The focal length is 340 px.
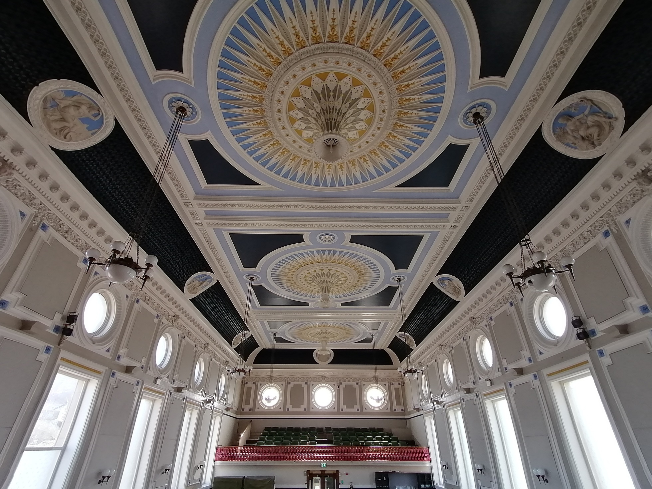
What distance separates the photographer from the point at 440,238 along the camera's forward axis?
30.1 ft

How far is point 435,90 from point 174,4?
3.90m

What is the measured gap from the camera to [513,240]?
7484 mm

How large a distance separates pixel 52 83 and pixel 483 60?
19.7 ft

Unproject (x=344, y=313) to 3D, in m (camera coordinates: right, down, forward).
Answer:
(0.82, 2.98, 14.54)

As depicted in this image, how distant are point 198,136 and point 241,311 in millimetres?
9434

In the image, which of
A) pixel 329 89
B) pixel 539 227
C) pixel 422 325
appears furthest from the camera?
pixel 422 325

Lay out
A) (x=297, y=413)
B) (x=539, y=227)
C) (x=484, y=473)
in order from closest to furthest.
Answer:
(x=539, y=227) → (x=484, y=473) → (x=297, y=413)

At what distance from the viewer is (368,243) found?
985 cm

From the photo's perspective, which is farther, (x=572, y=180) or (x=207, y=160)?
(x=207, y=160)

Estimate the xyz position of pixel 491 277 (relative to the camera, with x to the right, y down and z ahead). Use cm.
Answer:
(432, 87, 877)

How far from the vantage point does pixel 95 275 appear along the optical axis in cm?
650

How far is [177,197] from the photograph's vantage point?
750cm

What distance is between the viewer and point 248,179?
7.40m

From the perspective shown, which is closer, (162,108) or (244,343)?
(162,108)

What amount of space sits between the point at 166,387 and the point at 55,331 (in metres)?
5.27

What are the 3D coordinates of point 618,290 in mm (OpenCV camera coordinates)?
(4477, 704, 5152)

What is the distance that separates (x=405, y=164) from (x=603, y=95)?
314 centimetres

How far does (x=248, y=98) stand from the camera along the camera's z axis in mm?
5496

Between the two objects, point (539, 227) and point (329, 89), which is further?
point (539, 227)

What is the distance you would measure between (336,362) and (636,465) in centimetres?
1750

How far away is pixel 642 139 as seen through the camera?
4492mm

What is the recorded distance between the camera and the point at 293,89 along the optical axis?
5.38 metres
